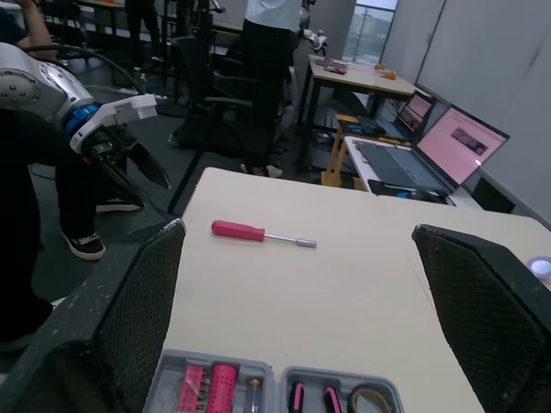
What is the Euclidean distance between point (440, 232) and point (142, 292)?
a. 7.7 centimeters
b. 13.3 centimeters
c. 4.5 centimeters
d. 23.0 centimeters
a.
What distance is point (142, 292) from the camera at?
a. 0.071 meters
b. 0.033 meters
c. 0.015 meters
a.
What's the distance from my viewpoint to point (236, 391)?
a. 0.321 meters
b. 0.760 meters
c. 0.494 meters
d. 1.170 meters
a.
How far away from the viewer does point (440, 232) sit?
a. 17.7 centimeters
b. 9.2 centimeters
b.
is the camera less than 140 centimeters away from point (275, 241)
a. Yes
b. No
a.
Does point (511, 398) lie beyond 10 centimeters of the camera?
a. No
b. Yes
a.
